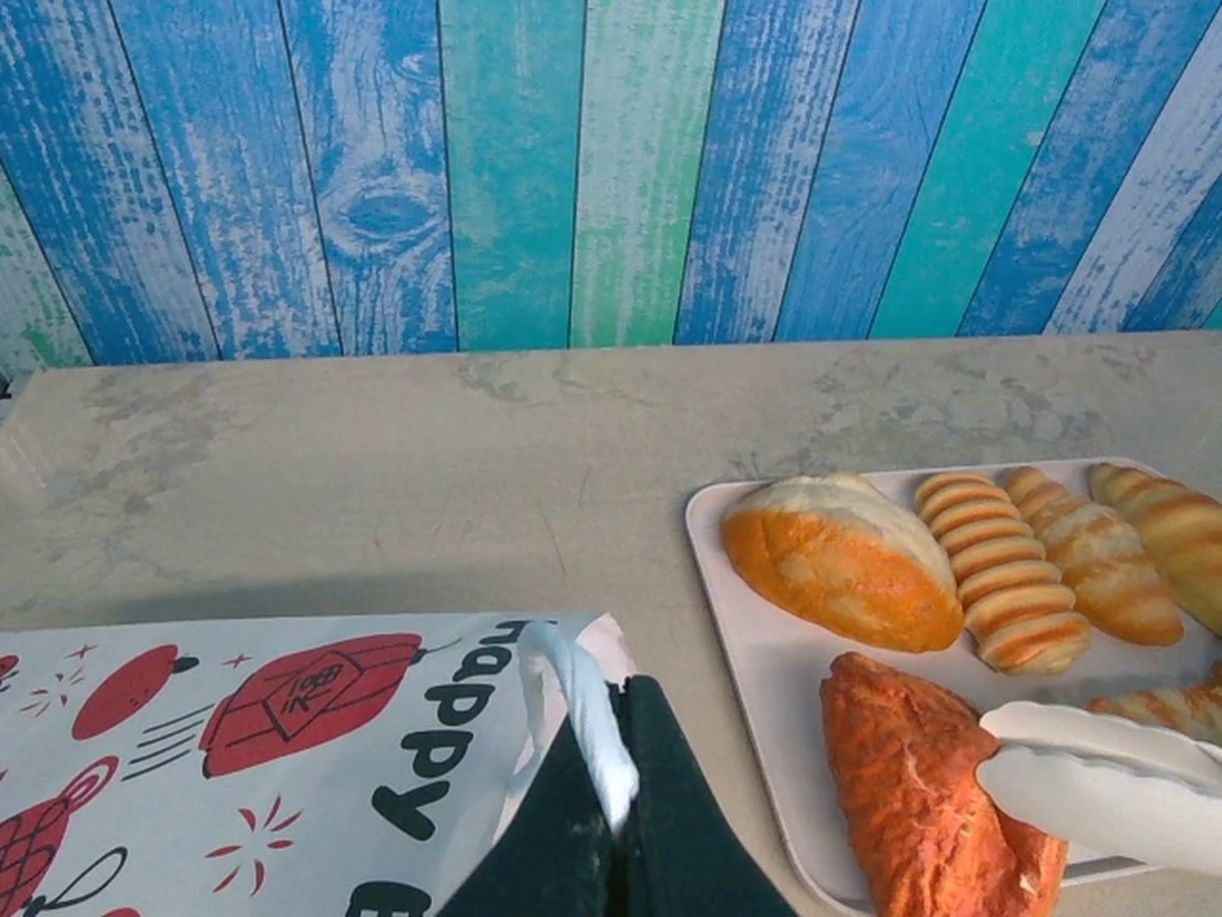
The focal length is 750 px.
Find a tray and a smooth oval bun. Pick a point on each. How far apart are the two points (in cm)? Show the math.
Tray: at (778, 654), depth ≈ 43.0 cm
Smooth oval bun: at (837, 554), depth ≈ 42.2 cm
Offset in the image plane ≈ 6.6 cm
Depth offset = 43.0 − 42.2 = 0.8 cm
Distance = √(offset in the image plane² + depth offset²) = √(6.6² + 0.8²) = 6.6 cm
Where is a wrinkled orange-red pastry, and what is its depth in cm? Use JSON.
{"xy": [940, 854], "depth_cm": 29.8}
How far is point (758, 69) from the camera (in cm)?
52.7
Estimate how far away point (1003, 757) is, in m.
0.296
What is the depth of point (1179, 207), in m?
0.664
